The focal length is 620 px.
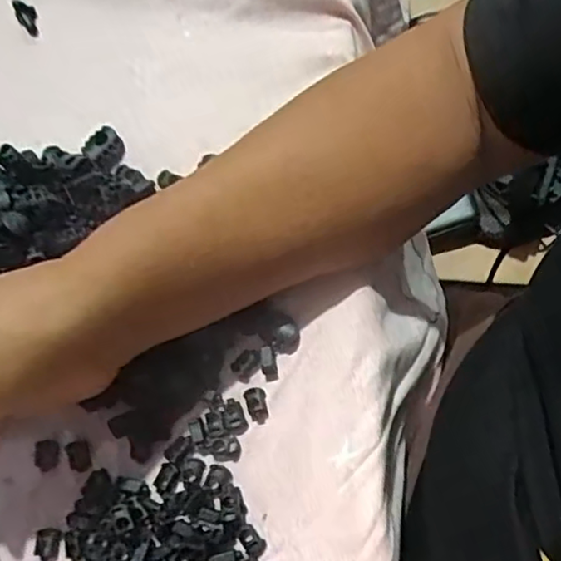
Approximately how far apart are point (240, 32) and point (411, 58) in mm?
134

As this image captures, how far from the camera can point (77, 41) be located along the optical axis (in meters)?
0.43

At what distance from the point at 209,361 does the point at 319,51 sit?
0.20m

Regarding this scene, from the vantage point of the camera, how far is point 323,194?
30.9cm

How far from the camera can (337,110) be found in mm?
319

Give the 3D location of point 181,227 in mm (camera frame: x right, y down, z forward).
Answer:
(-40, -20, 293)

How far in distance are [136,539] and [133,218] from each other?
0.15m

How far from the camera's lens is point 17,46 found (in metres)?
0.45

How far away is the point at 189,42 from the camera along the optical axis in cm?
42.7

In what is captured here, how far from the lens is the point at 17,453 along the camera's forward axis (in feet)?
1.13

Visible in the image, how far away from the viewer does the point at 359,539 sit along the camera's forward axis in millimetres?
293

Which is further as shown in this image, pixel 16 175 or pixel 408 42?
pixel 16 175

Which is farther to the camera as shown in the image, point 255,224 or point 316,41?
point 316,41

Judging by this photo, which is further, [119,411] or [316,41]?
[316,41]

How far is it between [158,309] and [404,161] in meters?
0.14

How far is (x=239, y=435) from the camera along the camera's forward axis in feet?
1.07

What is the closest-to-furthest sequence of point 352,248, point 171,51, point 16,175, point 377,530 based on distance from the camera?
point 377,530 < point 352,248 < point 16,175 < point 171,51

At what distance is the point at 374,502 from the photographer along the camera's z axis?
298mm

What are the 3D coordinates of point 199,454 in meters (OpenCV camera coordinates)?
(-0.040, 0.090, 0.324)

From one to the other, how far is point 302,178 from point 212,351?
10.3 centimetres

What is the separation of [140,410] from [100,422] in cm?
2.0

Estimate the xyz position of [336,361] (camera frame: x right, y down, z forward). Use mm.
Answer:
(29, 43, 325)

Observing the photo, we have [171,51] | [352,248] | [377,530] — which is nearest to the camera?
[377,530]
